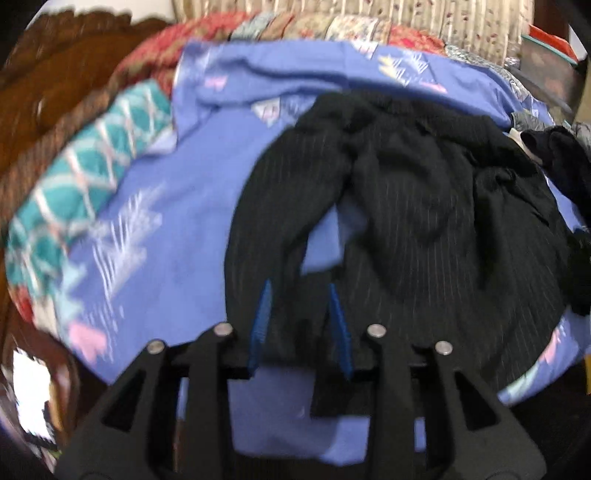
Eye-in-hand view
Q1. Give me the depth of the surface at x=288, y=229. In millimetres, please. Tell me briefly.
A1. The camera sees the surface at x=288, y=229 at a depth of 220 mm.

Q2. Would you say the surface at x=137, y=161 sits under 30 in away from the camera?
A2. yes

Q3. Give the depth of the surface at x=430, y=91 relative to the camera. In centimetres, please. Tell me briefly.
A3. In camera coordinates, the surface at x=430, y=91 has a depth of 42.5 cm.

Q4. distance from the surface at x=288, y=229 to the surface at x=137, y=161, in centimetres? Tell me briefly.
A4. The distance of the surface at x=288, y=229 from the surface at x=137, y=161 is about 39.6 cm.

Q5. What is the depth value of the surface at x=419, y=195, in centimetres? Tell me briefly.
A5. The distance from the camera to the surface at x=419, y=195 is 23.0 cm.

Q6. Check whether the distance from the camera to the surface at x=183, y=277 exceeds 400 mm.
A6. no

